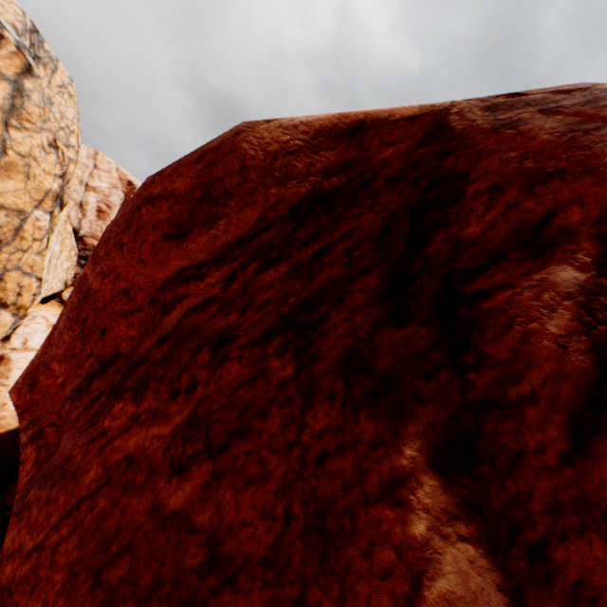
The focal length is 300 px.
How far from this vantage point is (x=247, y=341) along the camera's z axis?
2107 mm

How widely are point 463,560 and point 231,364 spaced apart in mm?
1536

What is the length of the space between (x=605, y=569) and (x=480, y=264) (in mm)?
1418

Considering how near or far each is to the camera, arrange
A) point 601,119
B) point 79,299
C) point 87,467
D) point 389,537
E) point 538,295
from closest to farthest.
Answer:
point 389,537 < point 538,295 < point 601,119 < point 87,467 < point 79,299

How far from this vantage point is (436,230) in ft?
6.78

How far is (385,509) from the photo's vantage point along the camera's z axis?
133cm

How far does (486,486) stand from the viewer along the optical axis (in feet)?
4.26

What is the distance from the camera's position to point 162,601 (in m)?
1.58

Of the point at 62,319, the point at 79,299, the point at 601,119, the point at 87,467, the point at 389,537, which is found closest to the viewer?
the point at 389,537

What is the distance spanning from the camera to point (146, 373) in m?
2.48

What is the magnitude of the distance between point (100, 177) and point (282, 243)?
43784mm

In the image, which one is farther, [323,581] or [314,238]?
[314,238]

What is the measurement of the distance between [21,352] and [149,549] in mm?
22820

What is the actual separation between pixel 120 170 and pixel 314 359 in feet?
150

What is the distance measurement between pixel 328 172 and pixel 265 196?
619 mm

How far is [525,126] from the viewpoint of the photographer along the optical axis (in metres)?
2.15

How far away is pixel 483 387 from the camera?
1.42 metres

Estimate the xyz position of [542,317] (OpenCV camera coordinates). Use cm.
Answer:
(116, 7, 148)

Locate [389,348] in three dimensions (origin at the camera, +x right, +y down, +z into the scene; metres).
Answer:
(0.47, 0.25, 1.67)

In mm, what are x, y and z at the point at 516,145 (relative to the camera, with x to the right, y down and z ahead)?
(1452, -1077, 2070)

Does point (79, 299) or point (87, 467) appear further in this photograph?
point (79, 299)

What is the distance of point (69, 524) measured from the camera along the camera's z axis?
2207mm

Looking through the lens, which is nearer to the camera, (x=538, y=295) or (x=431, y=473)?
(x=431, y=473)
